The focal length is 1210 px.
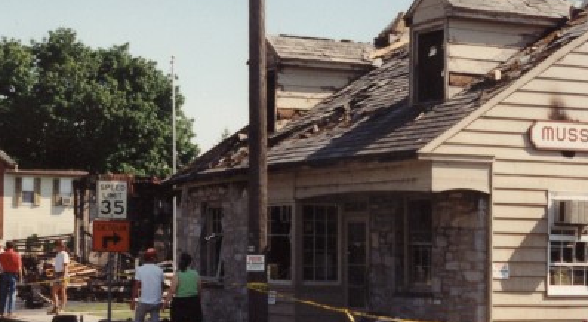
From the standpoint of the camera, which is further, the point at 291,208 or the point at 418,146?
the point at 291,208

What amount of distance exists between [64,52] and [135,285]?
181 feet

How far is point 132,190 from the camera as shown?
36406 mm

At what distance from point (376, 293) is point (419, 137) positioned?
3.84 metres

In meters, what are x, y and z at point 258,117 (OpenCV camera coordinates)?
(-0.57, -0.68, 19.15)

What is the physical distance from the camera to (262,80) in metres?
19.2

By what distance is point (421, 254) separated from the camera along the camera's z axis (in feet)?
68.3

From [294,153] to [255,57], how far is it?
3.84 m

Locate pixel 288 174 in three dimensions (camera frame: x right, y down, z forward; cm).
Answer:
(-11, 25, 2277)

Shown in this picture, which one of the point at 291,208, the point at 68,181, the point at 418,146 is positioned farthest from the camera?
the point at 68,181

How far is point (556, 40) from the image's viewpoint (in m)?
20.8

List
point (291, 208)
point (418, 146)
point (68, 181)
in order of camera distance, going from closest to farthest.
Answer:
point (418, 146) < point (291, 208) < point (68, 181)

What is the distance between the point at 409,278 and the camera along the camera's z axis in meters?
20.9

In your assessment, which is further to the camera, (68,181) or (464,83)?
(68,181)

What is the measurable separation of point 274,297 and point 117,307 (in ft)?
41.3

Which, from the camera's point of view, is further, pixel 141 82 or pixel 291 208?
pixel 141 82

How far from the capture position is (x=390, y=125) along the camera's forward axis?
68.4ft

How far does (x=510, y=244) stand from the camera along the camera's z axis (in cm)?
1928

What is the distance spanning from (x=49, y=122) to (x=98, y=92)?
3.87 meters

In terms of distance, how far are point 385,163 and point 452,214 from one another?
1412 millimetres

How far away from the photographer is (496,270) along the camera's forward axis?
19.0m

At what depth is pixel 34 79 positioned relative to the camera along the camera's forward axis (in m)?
76.4

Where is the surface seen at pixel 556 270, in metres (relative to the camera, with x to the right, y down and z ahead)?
(4.29, 1.80, 19.88)
